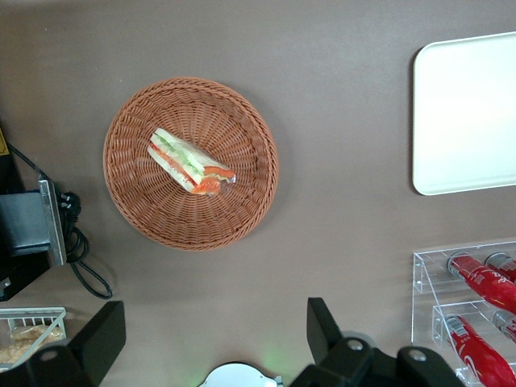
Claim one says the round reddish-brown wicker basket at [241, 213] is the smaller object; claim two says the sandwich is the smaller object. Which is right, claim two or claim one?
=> claim two
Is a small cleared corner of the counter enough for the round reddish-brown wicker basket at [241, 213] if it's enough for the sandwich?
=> no
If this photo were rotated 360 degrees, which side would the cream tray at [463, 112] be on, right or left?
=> right
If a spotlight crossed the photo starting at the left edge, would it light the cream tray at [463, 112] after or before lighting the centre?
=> after
